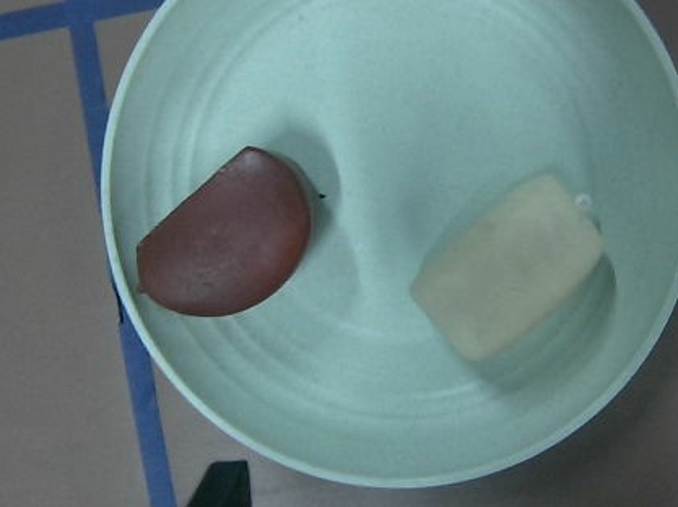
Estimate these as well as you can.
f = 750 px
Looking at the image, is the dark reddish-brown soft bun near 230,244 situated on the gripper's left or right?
left
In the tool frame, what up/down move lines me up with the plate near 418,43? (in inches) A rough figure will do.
up: 4 in
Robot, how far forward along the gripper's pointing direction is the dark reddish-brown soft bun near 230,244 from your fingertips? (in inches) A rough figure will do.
roughly 3 in
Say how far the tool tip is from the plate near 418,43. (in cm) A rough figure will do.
roughly 16 cm
